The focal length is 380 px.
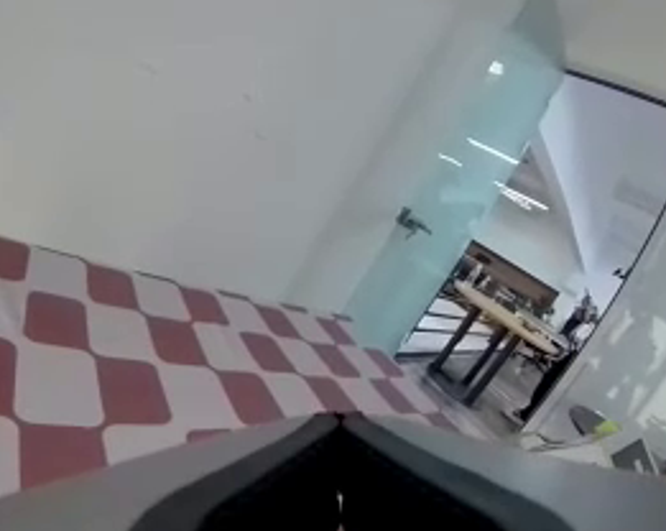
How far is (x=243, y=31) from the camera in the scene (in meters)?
0.92

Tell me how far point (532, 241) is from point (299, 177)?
2448 mm

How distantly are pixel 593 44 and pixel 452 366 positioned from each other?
9.295ft

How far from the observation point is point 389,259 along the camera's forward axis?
1785 mm

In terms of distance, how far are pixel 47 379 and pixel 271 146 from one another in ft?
3.37

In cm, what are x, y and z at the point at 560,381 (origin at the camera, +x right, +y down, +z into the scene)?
(122.2, 65.2, 189.2)

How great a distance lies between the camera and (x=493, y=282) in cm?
318.6

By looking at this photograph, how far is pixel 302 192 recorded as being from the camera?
1.37 m

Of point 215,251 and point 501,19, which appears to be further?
point 501,19

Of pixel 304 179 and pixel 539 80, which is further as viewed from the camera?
pixel 539 80

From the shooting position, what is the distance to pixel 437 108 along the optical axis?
1.53 m

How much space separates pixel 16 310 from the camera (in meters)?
0.32

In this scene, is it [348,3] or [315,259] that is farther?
[315,259]

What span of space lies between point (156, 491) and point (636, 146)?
2853 millimetres

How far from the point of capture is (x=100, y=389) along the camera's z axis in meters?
0.31

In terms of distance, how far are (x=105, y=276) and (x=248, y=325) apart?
218mm

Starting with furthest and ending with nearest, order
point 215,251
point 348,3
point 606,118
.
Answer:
point 606,118, point 215,251, point 348,3

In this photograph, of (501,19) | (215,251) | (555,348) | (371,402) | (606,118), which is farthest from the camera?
(555,348)

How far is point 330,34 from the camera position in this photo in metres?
1.07

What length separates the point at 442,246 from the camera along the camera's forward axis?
2.08 meters

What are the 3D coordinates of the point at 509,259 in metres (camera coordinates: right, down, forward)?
(1.515, -0.036, 3.144)

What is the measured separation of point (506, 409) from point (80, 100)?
11.597 feet

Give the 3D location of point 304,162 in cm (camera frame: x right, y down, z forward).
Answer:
(-9.9, -36.0, 130.2)
